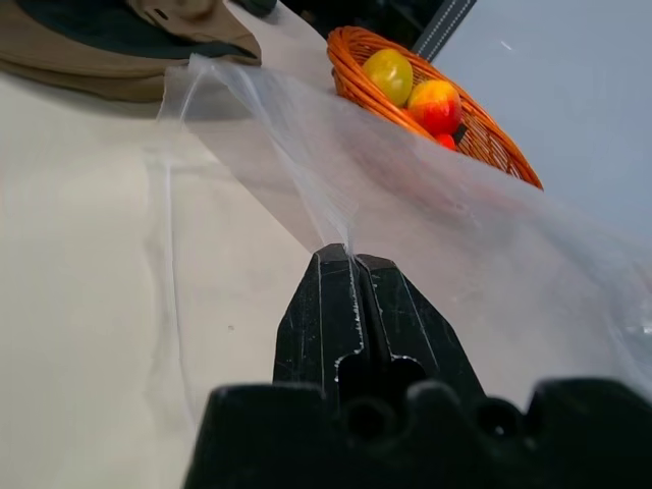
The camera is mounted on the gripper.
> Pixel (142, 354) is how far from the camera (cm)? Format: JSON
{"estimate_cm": 16.4}
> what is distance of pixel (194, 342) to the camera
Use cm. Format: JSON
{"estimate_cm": 17.7}
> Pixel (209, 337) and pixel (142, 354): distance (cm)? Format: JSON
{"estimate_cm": 2.9}
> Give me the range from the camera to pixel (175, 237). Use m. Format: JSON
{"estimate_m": 0.212}
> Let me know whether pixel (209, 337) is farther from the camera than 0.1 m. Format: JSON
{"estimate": true}
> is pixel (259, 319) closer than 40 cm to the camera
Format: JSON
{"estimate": true}
